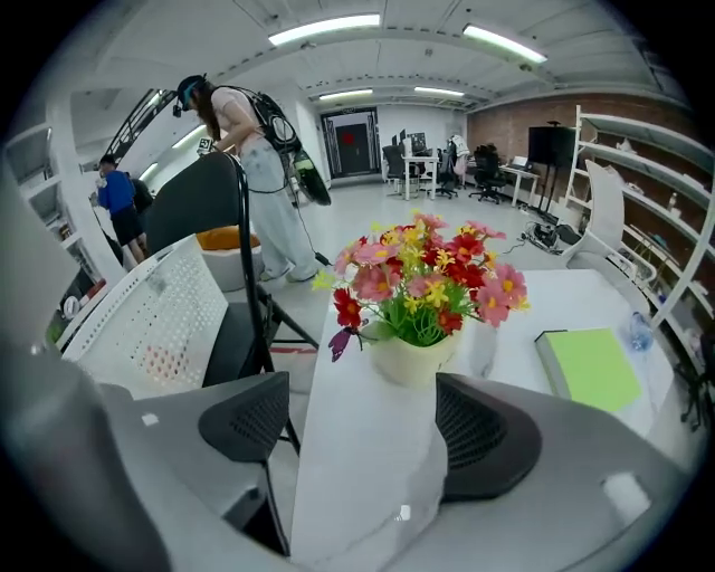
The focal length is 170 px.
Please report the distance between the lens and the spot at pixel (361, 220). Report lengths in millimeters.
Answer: Approximately 2077 millimeters.
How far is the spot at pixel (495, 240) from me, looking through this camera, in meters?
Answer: Somewhere near 1.390 meters.
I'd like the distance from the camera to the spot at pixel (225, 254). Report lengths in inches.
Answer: 38.4 inches.
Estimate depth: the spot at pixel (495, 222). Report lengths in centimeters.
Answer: Roughly 176.9 centimeters.
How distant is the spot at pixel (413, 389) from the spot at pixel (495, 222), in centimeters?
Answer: It's about 255.9 centimeters.
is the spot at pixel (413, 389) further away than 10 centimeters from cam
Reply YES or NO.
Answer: YES
